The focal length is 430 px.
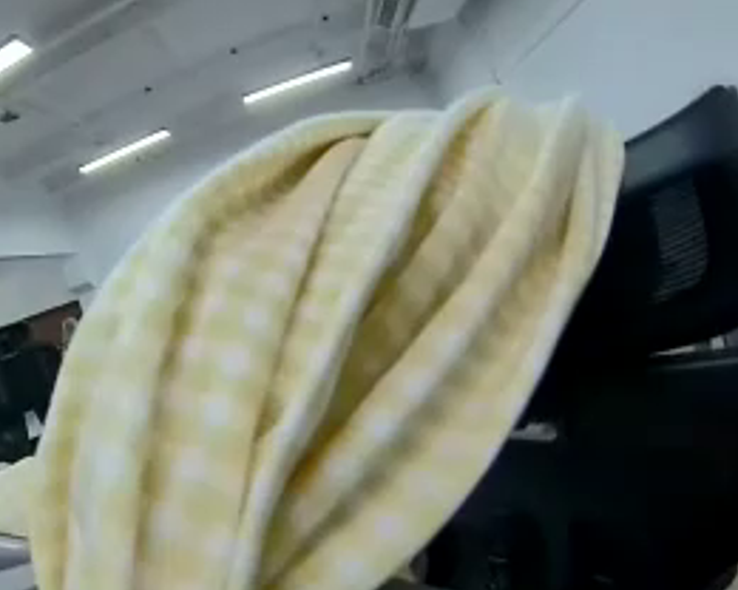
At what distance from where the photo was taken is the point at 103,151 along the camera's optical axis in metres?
4.448

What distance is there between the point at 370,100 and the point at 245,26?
1.943m

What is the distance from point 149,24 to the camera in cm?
310.3

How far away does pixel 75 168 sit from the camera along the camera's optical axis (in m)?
4.527

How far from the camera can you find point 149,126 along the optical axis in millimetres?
4606

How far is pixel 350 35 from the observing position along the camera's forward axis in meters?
4.685

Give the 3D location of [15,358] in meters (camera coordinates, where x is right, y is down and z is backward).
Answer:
(-1.728, 0.294, -1.624)

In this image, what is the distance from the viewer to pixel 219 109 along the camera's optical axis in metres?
5.002

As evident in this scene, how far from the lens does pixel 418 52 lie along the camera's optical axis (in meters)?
5.287

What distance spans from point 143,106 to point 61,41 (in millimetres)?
1738

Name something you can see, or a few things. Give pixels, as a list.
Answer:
- cloth (305, 373)

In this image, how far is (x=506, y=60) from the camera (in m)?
3.792

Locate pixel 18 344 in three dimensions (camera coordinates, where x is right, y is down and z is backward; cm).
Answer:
(-173.3, 22.1, -165.7)
